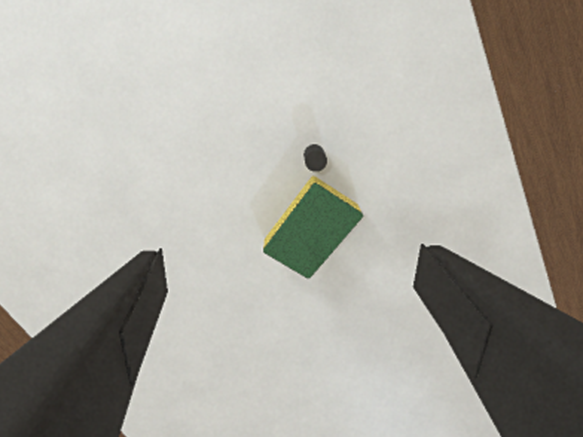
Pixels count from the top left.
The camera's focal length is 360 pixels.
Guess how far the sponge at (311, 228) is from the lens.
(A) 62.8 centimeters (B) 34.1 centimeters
(B) 34.1 centimeters
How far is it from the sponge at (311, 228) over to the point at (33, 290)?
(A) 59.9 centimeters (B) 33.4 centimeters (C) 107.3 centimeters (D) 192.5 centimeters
(B) 33.4 centimeters
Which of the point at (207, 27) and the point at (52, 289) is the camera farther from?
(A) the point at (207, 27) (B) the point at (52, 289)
(B) the point at (52, 289)
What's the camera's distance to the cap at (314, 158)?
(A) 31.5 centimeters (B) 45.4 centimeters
(A) 31.5 centimeters
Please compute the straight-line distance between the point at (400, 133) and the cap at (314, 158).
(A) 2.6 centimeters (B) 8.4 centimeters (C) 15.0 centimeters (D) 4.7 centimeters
(B) 8.4 centimeters
